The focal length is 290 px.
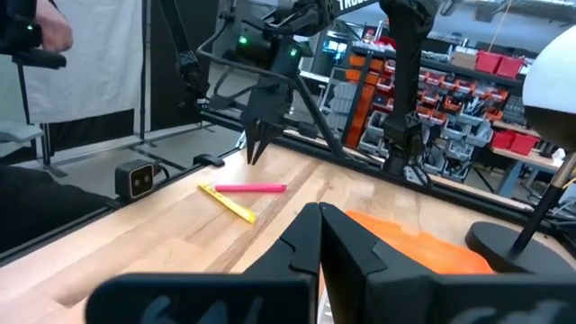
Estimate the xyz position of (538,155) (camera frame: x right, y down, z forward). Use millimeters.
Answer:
(1608, -48, 1891)

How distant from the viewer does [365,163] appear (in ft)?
2.429

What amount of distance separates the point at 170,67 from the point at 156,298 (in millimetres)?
2771

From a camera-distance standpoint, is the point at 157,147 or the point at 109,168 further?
the point at 157,147

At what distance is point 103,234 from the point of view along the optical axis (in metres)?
0.348

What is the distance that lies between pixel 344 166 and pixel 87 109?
1.965m

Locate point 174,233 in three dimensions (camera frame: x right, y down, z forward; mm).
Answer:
(-151, 91, 377)

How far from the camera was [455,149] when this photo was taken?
190.8cm

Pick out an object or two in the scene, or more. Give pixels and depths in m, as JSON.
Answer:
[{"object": "highlighter", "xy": [229, 204], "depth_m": 0.456}, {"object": "pink pen", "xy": [254, 188], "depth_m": 0.528}]

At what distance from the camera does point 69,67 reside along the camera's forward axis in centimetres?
177.8

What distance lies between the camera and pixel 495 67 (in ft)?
5.698

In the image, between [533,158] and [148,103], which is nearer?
[533,158]

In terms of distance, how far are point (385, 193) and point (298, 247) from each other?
0.619 metres

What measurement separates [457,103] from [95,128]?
2.455 m

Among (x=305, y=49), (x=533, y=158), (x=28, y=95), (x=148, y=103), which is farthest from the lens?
(x=148, y=103)

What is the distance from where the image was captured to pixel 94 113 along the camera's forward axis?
79.22 inches

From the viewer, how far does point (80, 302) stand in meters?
0.264

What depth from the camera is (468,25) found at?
356.1cm
